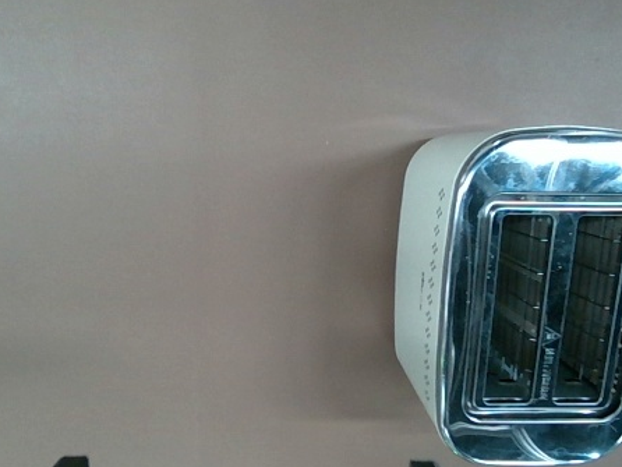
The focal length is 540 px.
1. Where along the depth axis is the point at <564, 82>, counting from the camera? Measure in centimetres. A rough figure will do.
Around 54 cm
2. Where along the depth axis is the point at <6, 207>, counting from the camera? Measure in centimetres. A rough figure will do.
Around 52 cm
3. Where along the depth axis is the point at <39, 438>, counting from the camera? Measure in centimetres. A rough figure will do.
Around 56 cm
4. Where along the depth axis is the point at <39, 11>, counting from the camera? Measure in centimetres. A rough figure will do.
Around 50 cm
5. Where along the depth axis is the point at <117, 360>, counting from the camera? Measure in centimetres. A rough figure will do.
Around 55 cm
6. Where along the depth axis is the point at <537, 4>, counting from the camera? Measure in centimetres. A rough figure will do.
Around 53 cm
